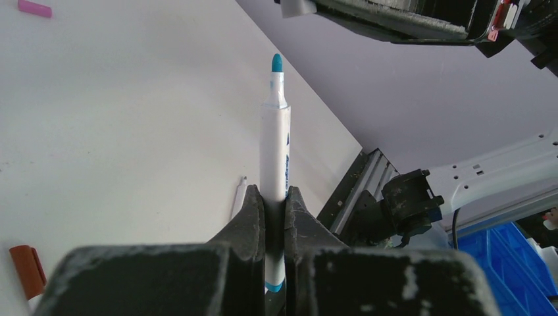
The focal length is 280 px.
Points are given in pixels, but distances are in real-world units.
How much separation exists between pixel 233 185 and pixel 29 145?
0.221m

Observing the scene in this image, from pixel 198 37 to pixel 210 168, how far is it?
29.3cm

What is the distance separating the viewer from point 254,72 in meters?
0.595

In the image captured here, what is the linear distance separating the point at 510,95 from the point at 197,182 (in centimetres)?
66.3

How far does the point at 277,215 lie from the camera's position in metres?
0.102

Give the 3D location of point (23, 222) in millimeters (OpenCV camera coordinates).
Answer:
(-215, 52, 234)

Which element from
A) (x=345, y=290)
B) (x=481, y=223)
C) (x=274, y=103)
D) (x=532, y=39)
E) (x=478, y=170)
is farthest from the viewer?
(x=481, y=223)

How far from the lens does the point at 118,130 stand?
13.06 inches

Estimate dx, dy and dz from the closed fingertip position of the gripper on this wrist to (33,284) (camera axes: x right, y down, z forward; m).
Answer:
(-0.185, 0.077, 0.063)

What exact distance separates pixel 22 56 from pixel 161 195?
0.214 meters

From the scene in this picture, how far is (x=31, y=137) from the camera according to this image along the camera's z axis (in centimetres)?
27.2

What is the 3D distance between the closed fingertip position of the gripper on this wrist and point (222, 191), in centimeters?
24.1

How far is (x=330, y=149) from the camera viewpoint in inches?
24.59

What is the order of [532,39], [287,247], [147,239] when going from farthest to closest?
[147,239]
[532,39]
[287,247]

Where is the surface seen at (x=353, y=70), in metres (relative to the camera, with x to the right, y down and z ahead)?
(0.182, -0.221, 0.703)

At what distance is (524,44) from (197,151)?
0.358 m

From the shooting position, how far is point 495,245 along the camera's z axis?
0.745m

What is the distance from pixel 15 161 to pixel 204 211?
0.605 ft

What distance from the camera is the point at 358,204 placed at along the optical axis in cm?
54.1

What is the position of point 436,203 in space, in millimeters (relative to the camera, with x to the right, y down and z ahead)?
(226, 64, 406)

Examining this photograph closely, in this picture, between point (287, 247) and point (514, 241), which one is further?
point (514, 241)

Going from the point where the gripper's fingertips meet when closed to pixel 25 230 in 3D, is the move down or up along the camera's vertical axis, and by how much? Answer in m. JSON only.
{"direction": "down", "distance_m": 0.041}

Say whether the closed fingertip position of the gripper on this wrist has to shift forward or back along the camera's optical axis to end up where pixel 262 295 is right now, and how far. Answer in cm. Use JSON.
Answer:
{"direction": "back", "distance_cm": 9.2}

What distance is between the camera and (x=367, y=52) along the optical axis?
67.5cm

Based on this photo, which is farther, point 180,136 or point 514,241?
point 514,241

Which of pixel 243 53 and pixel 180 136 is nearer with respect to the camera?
pixel 180 136

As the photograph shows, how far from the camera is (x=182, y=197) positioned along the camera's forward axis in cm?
33.6
